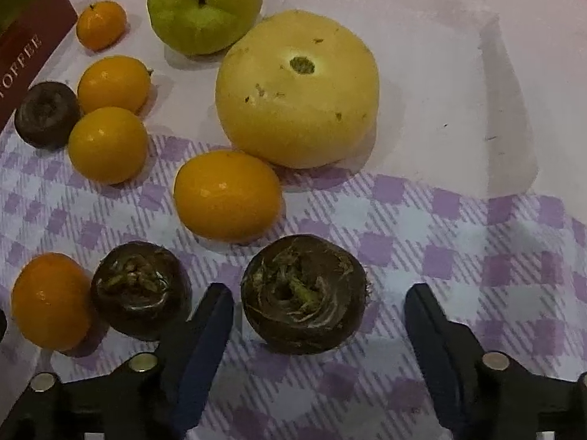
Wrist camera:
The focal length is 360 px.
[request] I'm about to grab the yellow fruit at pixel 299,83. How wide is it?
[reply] Roughly 6.1 cm.
